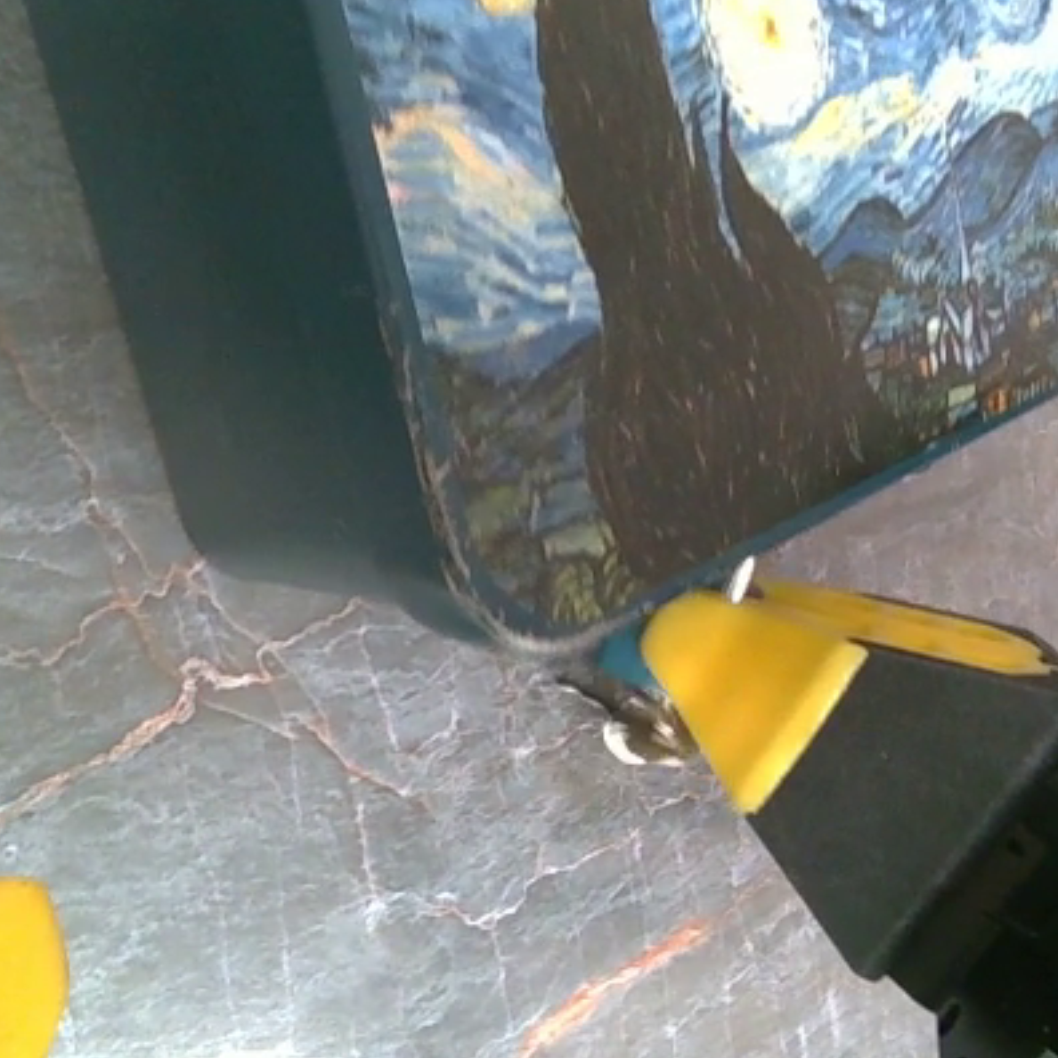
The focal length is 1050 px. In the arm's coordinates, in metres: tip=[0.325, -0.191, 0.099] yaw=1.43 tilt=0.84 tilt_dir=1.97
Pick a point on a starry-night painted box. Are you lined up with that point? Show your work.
Starry-night painted box: pixel (562, 244)
Where the gripper would land if lowered vertically: (184, 755)
Gap right in the picture ≈ 0.011 m
Gap up in the picture ≈ 0.064 m
Picture right, in the arm's axes = (cos(yaw), sin(yaw)) = (cos(1.43), sin(1.43)) = (0.140, 0.990)
Picture up, in the arm's axes = (-sin(yaw), cos(yaw)) = (-0.990, 0.140)
Move = gap right × picture right + gap up × picture up = 0.011 × (0.140, 0.990) + 0.064 × (-0.990, 0.140) = (-0.062, 0.020) m
Goal = tip + move = (0.325, -0.191) + (-0.062, 0.020) = (0.263, -0.171) m
Distance to move = √((-0.062)² + 0.020²) = 0.065 m
Lined up (within 0.02 m)? 0.065 ≥ 0.02, so no
